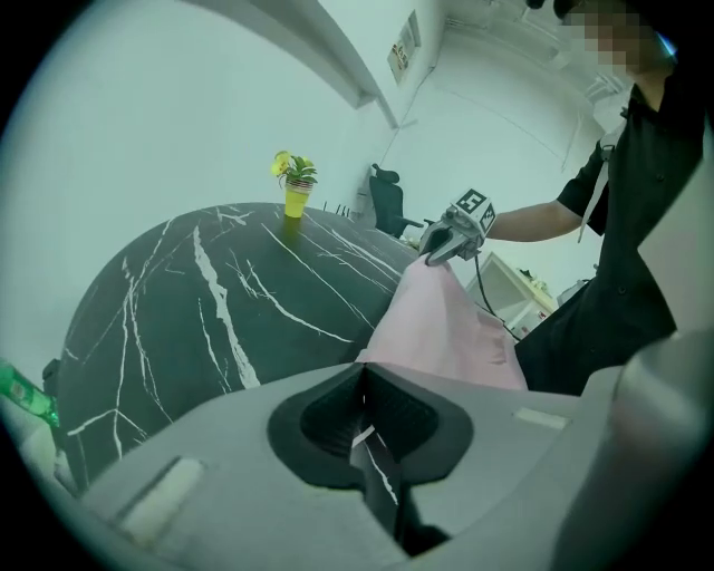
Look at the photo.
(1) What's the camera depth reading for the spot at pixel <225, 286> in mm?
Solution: 188
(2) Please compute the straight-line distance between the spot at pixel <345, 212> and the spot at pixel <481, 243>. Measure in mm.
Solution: 1119
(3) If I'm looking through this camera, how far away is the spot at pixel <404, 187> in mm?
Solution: 1633
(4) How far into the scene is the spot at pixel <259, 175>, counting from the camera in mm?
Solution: 656
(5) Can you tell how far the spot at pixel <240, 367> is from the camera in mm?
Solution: 127
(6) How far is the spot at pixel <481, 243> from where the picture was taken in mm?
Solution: 331
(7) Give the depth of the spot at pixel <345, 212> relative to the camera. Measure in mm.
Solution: 1274
